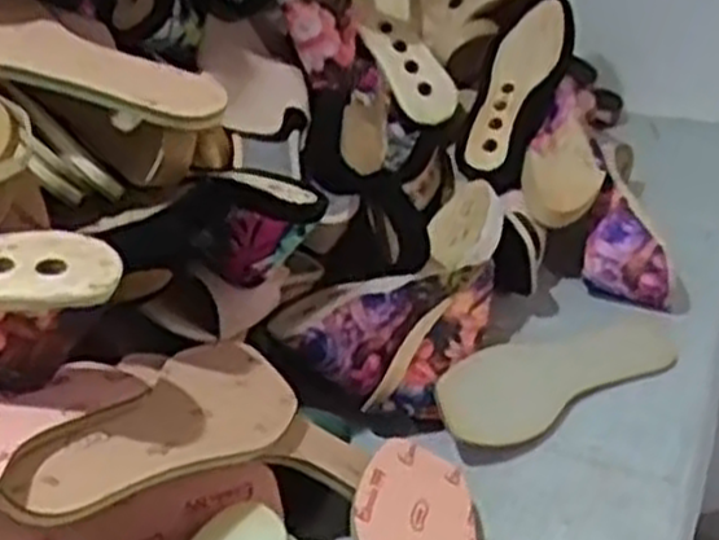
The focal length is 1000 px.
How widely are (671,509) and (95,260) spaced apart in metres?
0.457

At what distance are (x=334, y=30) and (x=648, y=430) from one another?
0.403 meters

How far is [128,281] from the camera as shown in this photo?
63.3 centimetres

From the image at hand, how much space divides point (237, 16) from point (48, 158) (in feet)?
0.882

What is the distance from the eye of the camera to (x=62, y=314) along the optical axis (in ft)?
1.748

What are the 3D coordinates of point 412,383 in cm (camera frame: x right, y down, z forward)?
(4.2, 9.1, 78.9)

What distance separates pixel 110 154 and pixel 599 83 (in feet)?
2.337

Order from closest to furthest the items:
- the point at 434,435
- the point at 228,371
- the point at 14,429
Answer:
the point at 14,429 < the point at 228,371 < the point at 434,435

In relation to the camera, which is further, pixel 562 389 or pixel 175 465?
pixel 562 389

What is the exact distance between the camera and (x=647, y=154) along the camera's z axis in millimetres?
1273

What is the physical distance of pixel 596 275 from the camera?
93.7 centimetres

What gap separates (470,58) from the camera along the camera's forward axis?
3.450 feet

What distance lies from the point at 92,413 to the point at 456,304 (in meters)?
0.361

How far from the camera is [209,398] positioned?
0.651 meters

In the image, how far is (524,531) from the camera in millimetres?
713

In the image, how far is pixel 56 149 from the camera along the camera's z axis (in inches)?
26.60

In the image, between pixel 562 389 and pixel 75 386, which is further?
pixel 562 389

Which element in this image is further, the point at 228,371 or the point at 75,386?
the point at 228,371

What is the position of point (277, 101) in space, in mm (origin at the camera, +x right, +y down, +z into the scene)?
(-67, -138, 840)

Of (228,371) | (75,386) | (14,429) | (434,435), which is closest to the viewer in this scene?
(14,429)

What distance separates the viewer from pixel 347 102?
822mm

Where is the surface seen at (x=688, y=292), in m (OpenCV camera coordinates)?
(0.313, 0.021, 0.939)

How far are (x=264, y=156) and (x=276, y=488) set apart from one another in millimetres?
292
